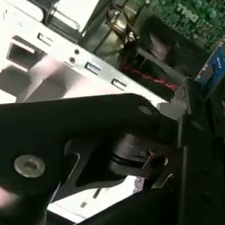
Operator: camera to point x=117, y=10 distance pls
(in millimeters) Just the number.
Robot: 337
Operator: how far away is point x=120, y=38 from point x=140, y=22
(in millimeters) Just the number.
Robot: 37
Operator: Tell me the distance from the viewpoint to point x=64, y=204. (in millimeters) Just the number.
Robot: 585
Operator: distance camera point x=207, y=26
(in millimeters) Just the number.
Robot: 374
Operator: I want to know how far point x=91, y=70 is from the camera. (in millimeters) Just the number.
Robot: 258
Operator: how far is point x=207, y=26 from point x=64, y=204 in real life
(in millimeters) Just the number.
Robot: 374
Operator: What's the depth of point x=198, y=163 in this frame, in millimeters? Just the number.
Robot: 94
